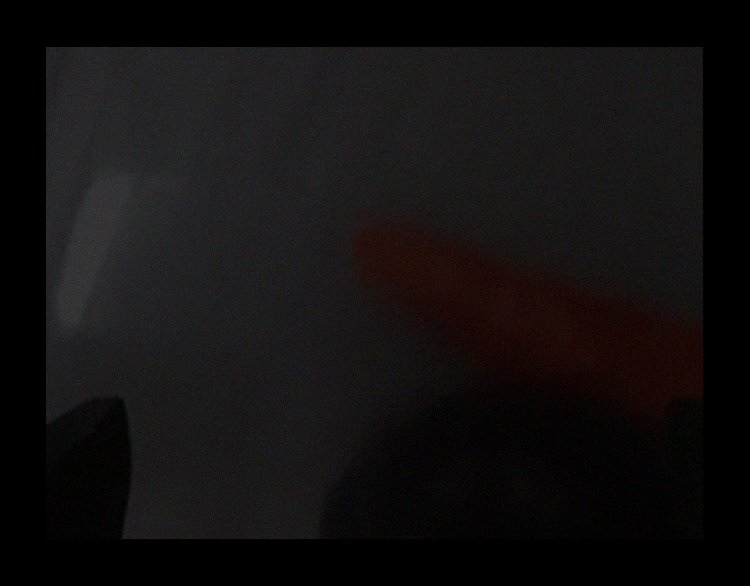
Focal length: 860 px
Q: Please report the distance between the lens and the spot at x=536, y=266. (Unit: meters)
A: 0.202 meters
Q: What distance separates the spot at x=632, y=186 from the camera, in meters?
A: 0.206 meters
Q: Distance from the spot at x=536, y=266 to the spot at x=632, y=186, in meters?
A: 0.030 meters
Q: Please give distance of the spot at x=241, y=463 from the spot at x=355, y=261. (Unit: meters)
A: 0.052 meters
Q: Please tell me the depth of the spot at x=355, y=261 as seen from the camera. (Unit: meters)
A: 0.196 meters
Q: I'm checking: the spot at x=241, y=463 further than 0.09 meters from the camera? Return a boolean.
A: True
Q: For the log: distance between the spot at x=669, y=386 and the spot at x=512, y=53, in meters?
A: 0.082 meters
